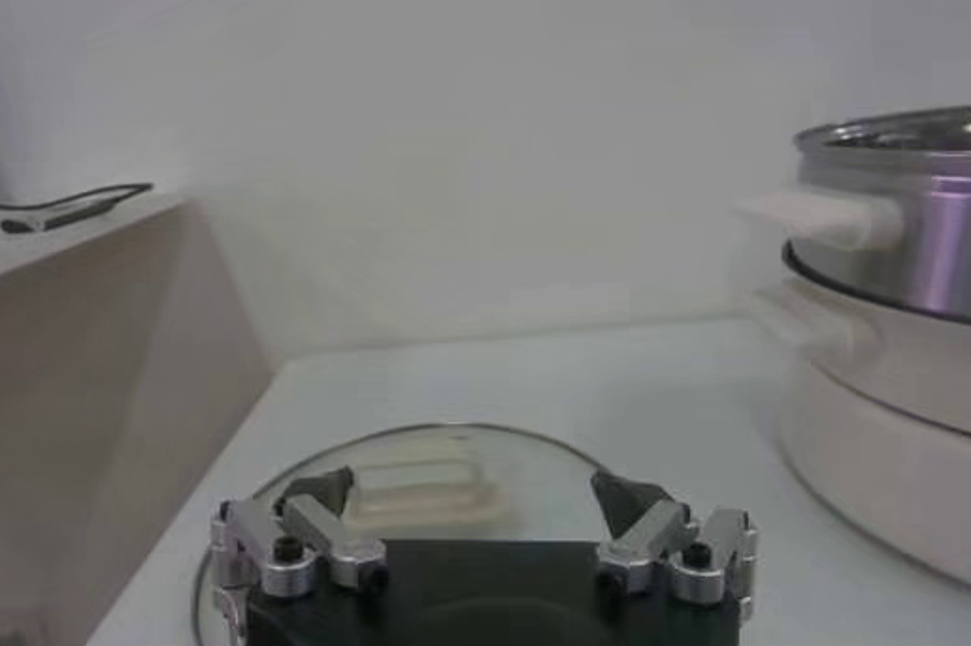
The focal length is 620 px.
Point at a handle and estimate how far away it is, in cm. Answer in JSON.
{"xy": [845, 221], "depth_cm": 28.7}
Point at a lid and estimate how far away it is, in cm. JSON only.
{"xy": [907, 134], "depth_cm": 41.7}
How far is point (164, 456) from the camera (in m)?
0.798
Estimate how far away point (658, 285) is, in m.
0.688
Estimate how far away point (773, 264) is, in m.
0.673
